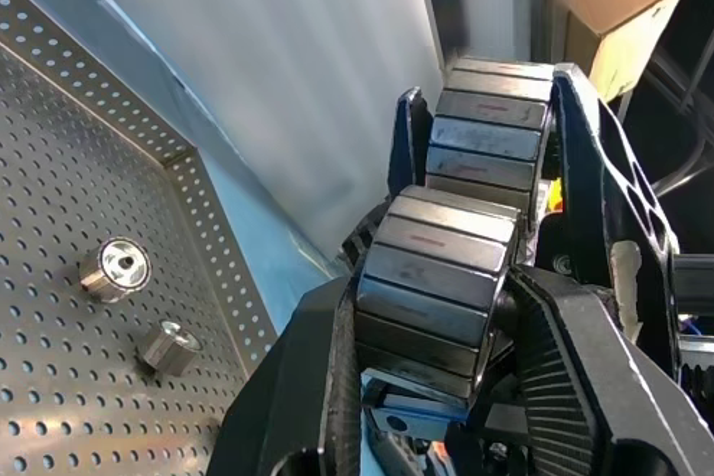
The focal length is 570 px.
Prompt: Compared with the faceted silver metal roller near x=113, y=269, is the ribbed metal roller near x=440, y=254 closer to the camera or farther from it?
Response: Closer.

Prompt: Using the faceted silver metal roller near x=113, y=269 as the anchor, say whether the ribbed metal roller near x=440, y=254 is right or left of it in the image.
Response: Right.

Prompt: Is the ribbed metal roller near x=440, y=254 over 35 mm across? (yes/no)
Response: No.

